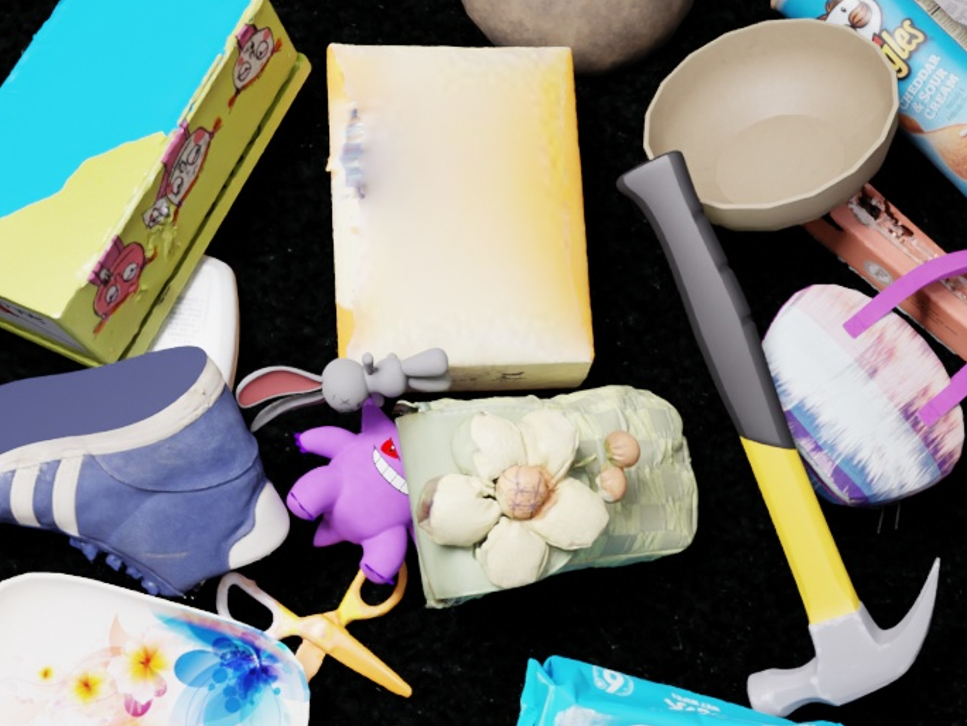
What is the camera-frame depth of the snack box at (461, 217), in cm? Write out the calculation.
Edge pixels: (461, 48), (461, 391)
True size across the view ≈ 20.0 cm
Size in the image = 391 - 48 = 343 px
Focal length ≈ 1300 px
Depth = focal length · true size / size in the image = 1300 · 20.0 / 343 = 75.8 cm
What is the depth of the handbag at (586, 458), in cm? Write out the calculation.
Edge pixels: (410, 511), (692, 467)
True size across the view ≈ 15.6 cm
Size in the image = √((692 - 410)² + (511 - 467)²) = 285 px
Depth = focal length · true size / size in the image = 1300 · 15.6 / 285 = 71.2 cm
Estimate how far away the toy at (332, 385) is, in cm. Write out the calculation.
Edge pixels: (238, 402), (448, 360)
True size across the view ≈ 11.4 cm
Size in the image = √((448 - 238)² + (402 - 360)²) = 214 px
Depth = focal length · true size / size in the image = 1300 · 11.4 / 214 = 69.3 cm
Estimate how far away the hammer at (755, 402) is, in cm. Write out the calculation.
Edge pixels: (677, 152), (816, 702)
True size across the view ≈ 31.6 cm
Size in the image = √((816 - 677)² + (702 - 152)²) = 567 px
Depth = focal length · true size / size in the image = 1300 · 31.6 / 567 = 72.5 cm
